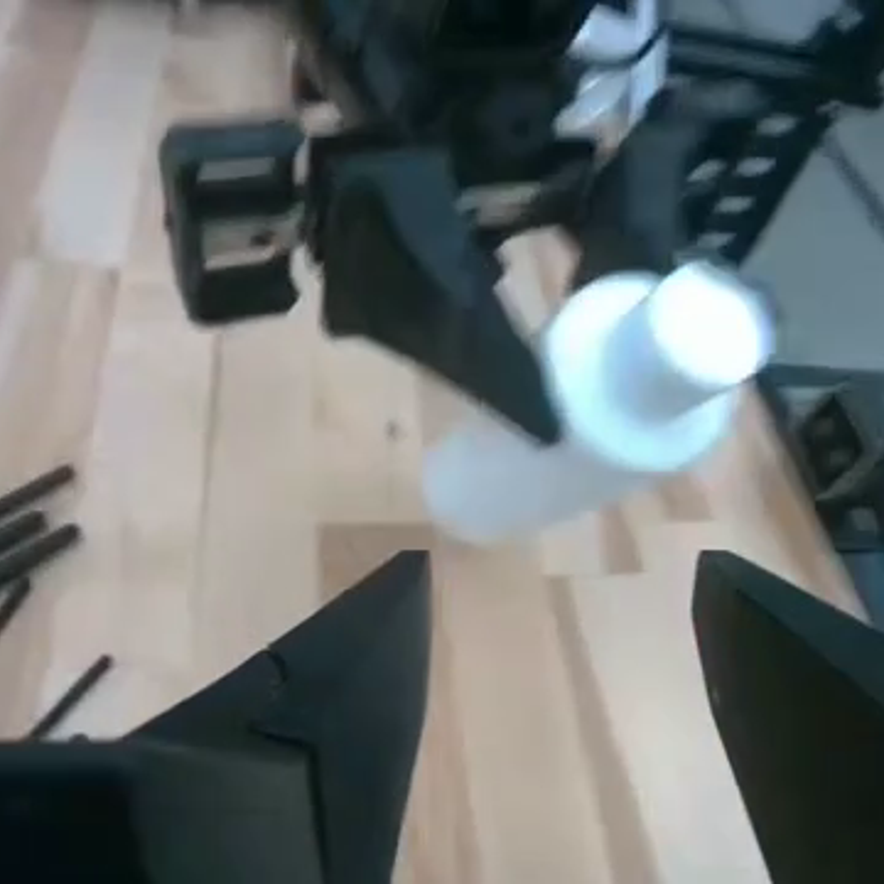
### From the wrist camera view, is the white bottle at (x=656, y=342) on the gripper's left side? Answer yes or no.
no

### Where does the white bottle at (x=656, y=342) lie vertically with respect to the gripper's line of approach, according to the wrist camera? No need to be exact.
up 0.02 meters

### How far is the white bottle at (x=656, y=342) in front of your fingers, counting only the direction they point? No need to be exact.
0.06 meters

